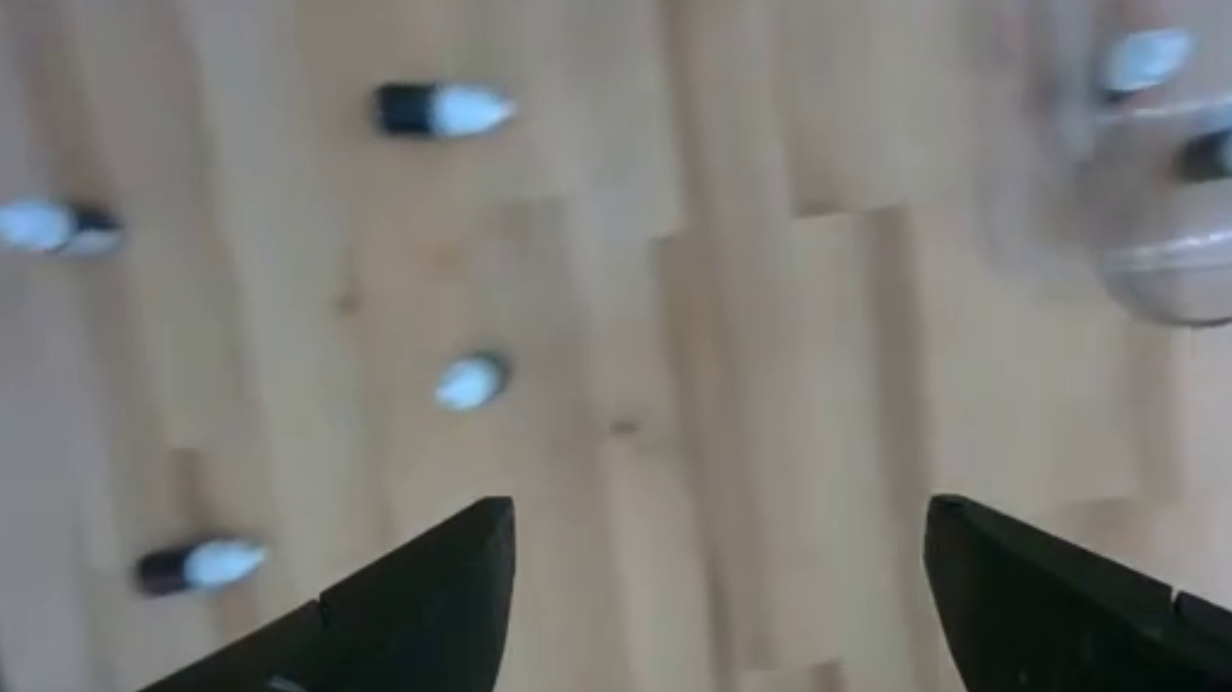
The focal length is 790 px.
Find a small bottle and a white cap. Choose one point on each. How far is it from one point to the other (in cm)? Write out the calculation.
Small bottle: at (35, 226), depth: about 27.2 cm
White cap: at (1148, 54), depth: about 25.6 cm
Gap in the image plane: about 38.3 cm
Depth gap = 27.2 - 25.6 = 1.6 cm
Distance = sqrt(gap in the image plane^2 + depth gap^2) = sqrt(38.3^2 + 1.6^2) = 38.3 cm
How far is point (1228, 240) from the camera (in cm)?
30.4
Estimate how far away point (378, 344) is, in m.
0.32
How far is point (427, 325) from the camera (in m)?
0.31
